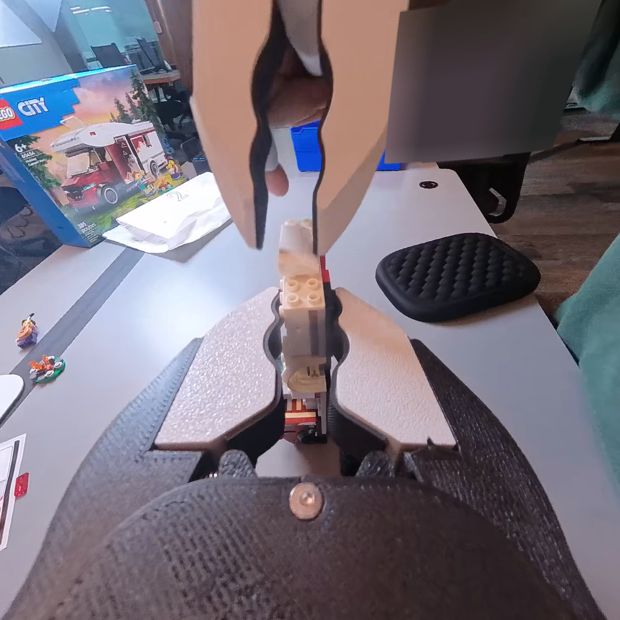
I'd like the distance from the camera to the lego box @ (77, 151). In cm, please. A rough figure will do.
46 cm
Is the campfire build @ (47, 368) less than 50 cm away from where the picture was taken? Write 1 for yes and 0 for no.
1
From the camera's point of view, is the grey table @ (178, 302) more than 70 cm away? Write 1 for yes and 0 for no.
0
Estimate the distance between the camera and the minifigure @ (27, 332). In cm, please. A rough figure will do.
34 cm
The point at (230, 155) is how far from the camera in cm? A rough figure will do.
10 cm
